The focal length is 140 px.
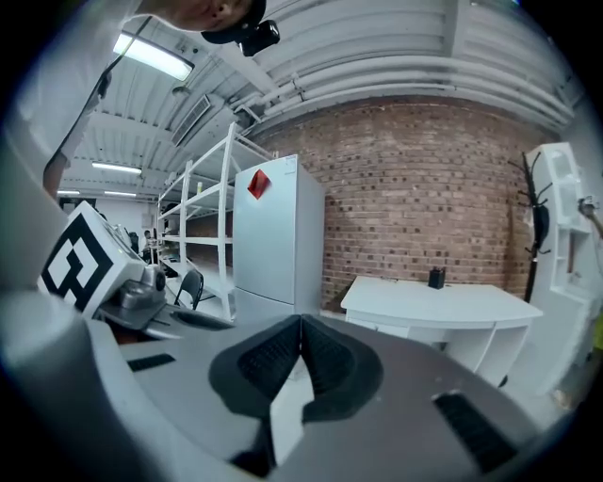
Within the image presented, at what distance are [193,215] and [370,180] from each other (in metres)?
2.924

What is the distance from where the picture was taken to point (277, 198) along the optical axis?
2.539ft

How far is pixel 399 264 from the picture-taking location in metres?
1.014

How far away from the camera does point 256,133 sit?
5.517ft

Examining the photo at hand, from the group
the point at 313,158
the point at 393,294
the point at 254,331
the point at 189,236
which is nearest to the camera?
the point at 254,331

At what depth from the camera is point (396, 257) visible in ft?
3.375

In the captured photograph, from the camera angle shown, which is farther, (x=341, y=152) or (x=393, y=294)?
(x=341, y=152)

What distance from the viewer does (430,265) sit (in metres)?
0.901

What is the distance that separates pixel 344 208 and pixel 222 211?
98.9cm

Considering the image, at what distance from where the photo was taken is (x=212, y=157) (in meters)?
1.164

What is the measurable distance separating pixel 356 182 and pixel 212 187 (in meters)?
1.223

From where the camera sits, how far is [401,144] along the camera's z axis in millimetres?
941

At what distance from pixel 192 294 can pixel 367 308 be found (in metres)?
1.090

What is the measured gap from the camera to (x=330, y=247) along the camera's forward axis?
1278 mm

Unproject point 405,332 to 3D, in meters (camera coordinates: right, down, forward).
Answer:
(0.498, 0.441, 0.534)

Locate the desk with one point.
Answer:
[437, 307]

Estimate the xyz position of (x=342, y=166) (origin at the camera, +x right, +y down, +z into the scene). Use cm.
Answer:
(36.2, -70.7, 119.5)

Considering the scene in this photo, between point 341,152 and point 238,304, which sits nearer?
point 238,304
